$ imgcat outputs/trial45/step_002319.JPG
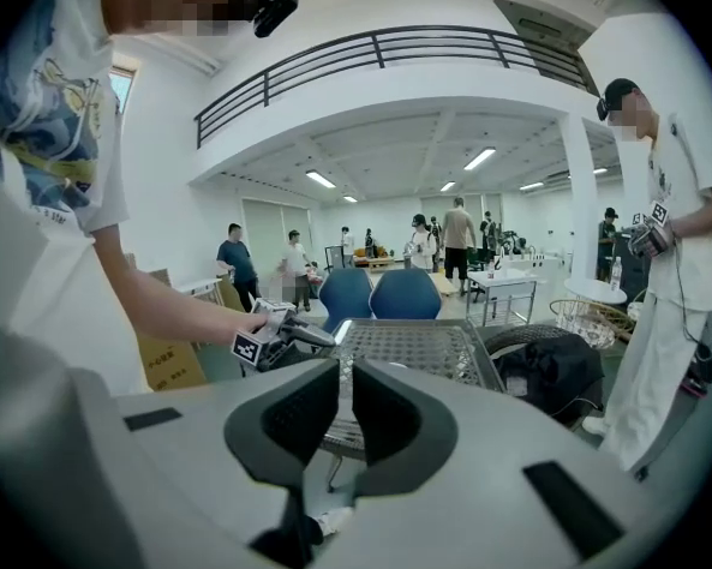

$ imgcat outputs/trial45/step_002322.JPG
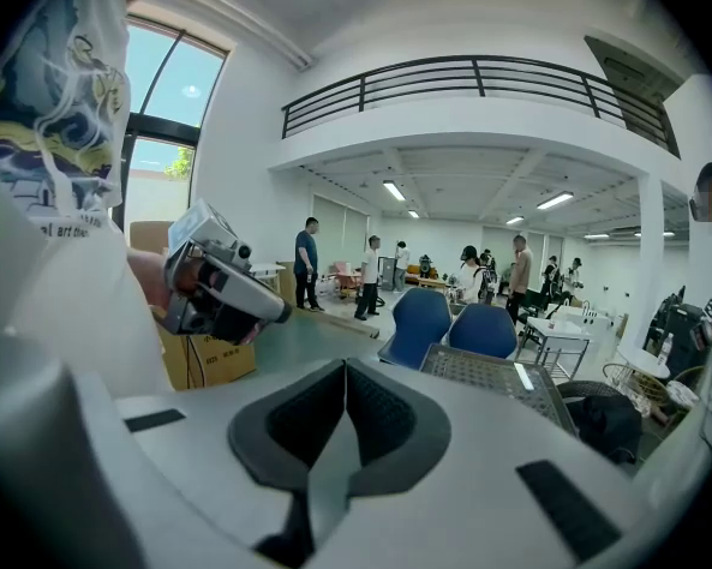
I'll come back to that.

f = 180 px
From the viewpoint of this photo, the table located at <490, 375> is 0.64 metres away.
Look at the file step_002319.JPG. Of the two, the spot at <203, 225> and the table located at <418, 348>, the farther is the spot at <203, 225>.
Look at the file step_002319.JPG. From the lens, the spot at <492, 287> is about 1.58 metres away.
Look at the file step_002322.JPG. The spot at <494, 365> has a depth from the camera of 0.70 metres.
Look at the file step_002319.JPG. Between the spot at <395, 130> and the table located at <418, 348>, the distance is 2.92 metres.
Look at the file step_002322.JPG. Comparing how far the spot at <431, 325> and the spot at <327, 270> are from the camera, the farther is the spot at <327, 270>.
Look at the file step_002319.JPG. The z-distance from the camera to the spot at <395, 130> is 2.11 metres.
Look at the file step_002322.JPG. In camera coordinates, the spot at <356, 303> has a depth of 4.11 metres.
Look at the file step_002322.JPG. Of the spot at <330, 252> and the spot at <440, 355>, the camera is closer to the spot at <440, 355>.
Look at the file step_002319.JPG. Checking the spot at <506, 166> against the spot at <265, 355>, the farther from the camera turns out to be the spot at <506, 166>.
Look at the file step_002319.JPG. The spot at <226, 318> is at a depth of 0.29 metres.
